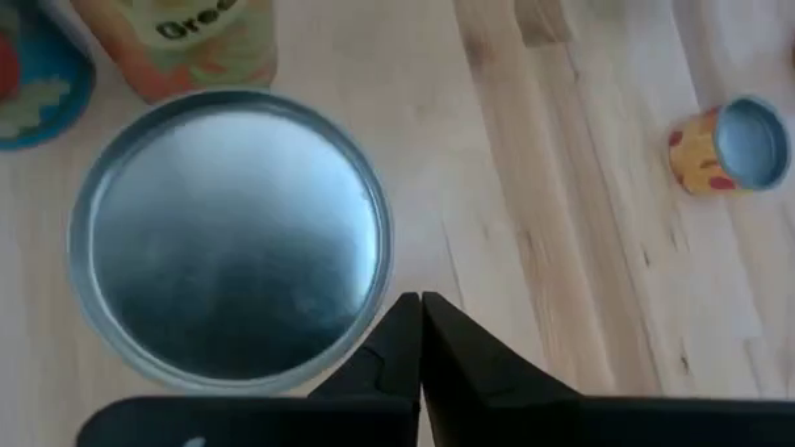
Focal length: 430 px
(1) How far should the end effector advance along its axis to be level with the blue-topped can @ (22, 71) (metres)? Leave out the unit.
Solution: 0.061
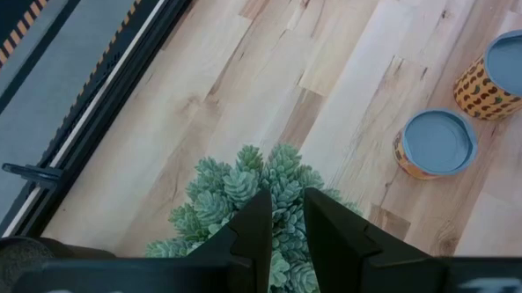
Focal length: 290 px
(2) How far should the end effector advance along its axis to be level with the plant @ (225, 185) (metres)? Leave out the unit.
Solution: 0.066
